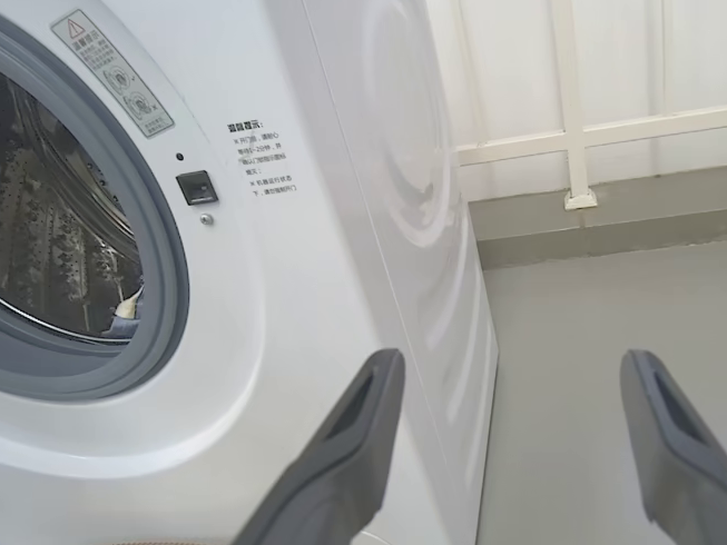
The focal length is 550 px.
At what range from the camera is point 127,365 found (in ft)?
1.629

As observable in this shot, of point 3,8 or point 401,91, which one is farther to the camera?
point 401,91

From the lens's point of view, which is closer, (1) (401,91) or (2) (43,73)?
(2) (43,73)

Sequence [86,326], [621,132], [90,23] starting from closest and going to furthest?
[90,23], [86,326], [621,132]

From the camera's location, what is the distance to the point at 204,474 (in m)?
0.511

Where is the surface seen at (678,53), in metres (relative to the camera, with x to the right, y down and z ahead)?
(0.567, -0.404, 0.885)

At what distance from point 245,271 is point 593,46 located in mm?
821

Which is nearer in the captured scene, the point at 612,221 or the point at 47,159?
the point at 47,159

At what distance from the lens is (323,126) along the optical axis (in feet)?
1.159

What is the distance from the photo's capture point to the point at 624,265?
0.968 m

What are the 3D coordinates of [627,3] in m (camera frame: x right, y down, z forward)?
(0.457, -0.478, 0.873)

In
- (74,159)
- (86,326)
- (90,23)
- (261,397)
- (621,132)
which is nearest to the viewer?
(90,23)

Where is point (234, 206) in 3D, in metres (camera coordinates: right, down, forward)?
(-0.082, -0.043, 0.385)

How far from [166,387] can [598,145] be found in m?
0.821

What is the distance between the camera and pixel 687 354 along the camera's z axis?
699 mm

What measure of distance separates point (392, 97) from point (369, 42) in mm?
51

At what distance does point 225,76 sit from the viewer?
331mm

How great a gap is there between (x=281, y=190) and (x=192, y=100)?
70 mm

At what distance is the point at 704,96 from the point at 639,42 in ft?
0.538

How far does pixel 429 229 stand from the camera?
20.89 inches

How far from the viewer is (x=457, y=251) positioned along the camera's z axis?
62.2 centimetres

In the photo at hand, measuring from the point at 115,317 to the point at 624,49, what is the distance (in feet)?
2.934

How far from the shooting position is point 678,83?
908mm
